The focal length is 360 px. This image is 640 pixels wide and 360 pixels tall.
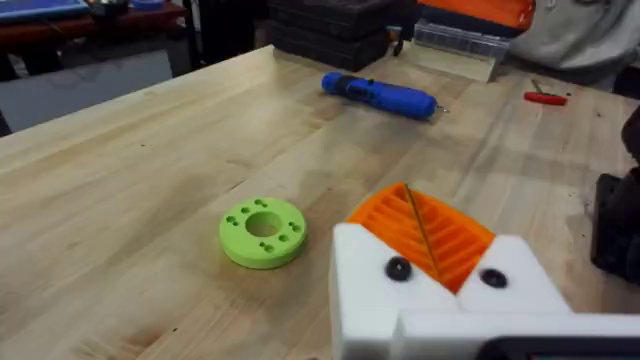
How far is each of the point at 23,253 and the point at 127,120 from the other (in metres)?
0.263

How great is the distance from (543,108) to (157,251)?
717 mm

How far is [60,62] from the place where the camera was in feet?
4.315

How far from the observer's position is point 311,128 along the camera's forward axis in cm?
57.5

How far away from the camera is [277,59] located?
2.643ft

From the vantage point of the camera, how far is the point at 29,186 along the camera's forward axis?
423mm

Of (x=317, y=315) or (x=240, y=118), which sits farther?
(x=240, y=118)

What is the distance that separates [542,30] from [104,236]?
0.909m

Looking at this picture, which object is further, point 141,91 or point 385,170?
point 141,91

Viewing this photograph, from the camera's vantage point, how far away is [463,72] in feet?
2.626

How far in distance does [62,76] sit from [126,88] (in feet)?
0.717

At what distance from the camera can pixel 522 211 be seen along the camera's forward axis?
450 millimetres

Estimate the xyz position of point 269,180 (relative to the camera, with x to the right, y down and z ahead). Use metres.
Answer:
(-0.061, -0.004, 0.463)

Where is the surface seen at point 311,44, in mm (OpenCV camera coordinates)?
(-12, -303, 792)

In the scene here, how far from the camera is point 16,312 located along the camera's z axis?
30.1 centimetres

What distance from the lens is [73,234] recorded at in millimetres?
370

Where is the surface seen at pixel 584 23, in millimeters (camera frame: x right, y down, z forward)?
(546, -327, 743)

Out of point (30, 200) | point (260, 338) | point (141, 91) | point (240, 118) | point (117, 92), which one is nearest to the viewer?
point (260, 338)

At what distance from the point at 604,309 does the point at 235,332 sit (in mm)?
341

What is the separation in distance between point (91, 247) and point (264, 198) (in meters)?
0.177

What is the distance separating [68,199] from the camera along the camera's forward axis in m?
0.411

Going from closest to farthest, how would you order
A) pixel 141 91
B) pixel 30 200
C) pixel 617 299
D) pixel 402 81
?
pixel 617 299
pixel 30 200
pixel 141 91
pixel 402 81
